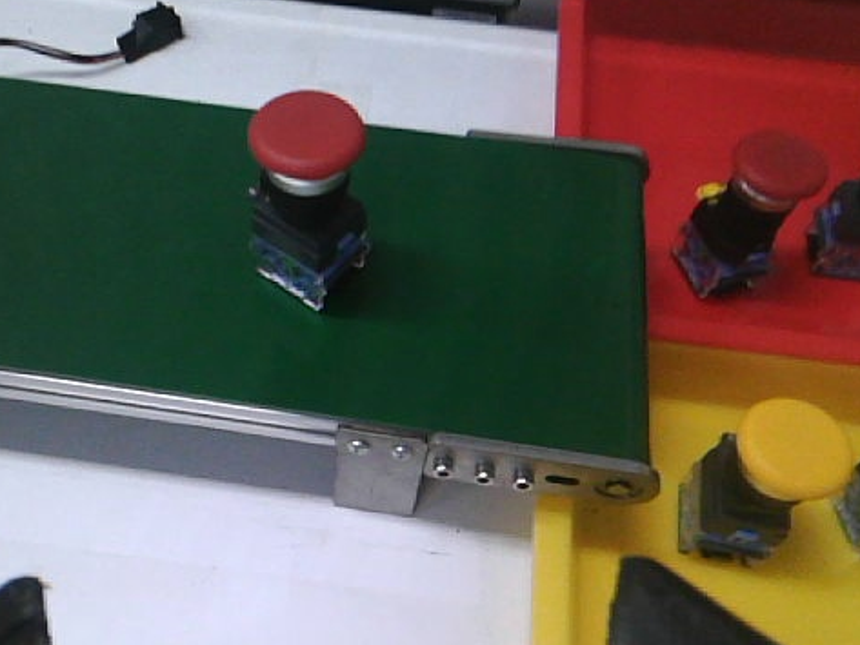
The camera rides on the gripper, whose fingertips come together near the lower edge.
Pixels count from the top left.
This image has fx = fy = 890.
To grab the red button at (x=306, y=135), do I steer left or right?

Left.

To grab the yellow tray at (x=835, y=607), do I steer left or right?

Right.

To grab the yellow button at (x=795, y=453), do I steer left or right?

Right.

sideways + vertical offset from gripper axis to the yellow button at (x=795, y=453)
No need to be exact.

Right: 0.15 metres, down: 0.05 metres.

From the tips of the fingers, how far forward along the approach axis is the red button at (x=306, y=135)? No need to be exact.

0.21 metres.

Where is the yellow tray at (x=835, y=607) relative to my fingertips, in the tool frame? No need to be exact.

Right: 0.19 metres, down: 0.13 metres, forward: 0.20 metres.

